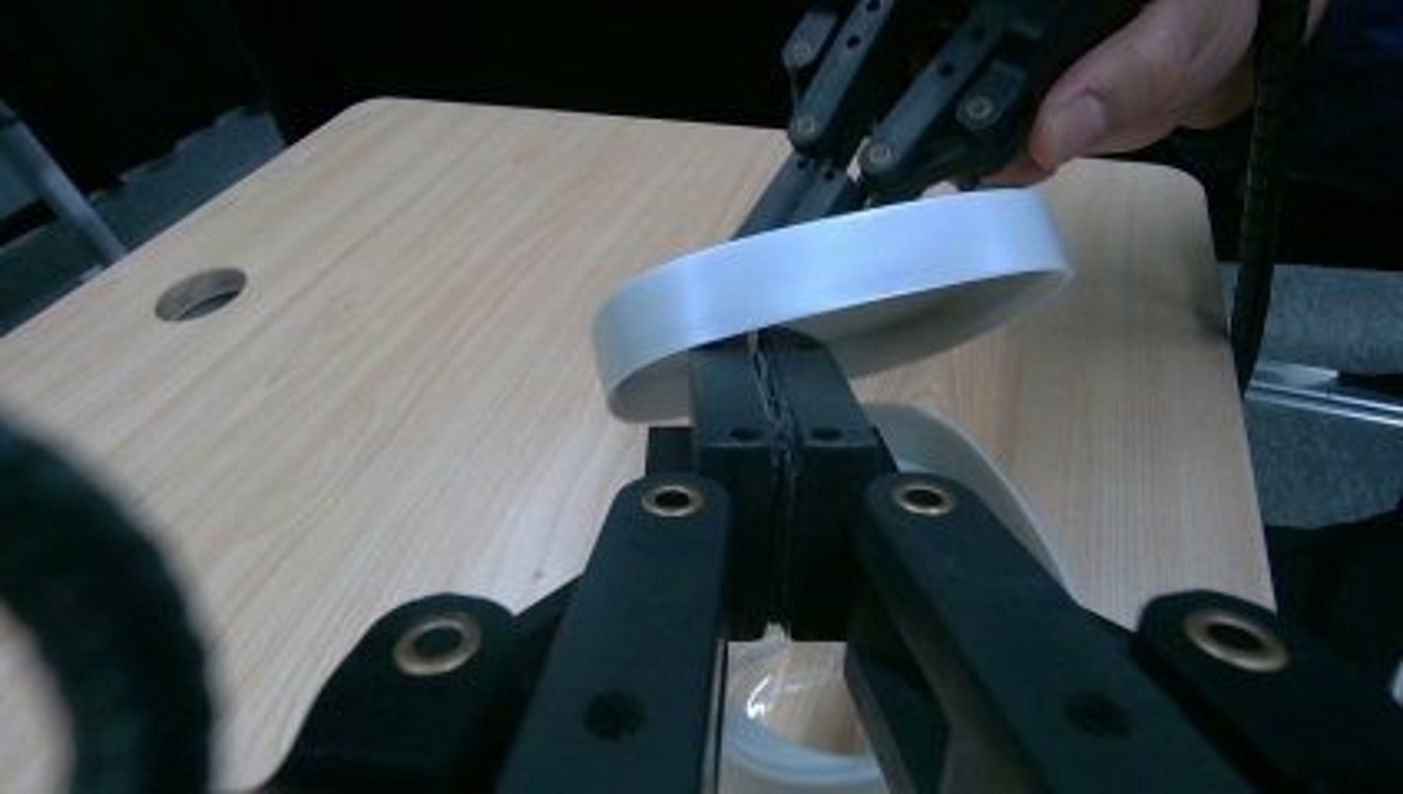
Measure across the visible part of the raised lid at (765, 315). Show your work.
True size ≈ 8.6 cm
Endpoints: (598, 358), (1060, 242)
Size in pixels = √((1060 − 598)² + (358 − 242)²) = 476 px
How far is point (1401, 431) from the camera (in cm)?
96.9
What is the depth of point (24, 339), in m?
0.392
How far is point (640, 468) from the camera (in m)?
0.292
